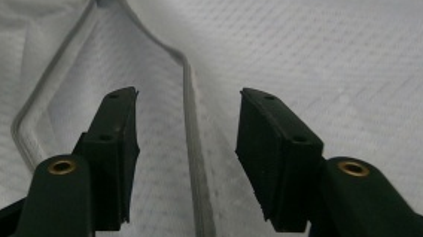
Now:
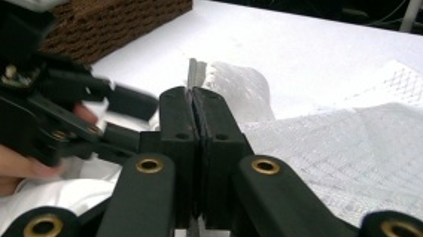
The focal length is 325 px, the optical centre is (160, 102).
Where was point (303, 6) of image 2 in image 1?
out of view
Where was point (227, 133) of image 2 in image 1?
on the gripper
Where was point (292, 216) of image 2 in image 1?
on the gripper
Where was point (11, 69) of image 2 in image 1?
out of view
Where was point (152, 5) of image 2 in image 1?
out of view
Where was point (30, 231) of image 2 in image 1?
on the gripper
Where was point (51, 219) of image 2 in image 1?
on the gripper
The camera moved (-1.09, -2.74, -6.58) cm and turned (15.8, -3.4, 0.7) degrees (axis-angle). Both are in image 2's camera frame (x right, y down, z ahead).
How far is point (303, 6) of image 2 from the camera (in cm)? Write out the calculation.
Same point in image 1: out of view, so can't triangulate
Depth ~ 171.6 cm
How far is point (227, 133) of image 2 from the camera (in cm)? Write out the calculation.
Same point in image 1: it moves with the camera, so can't triangulate
Depth ~ 8.2 cm
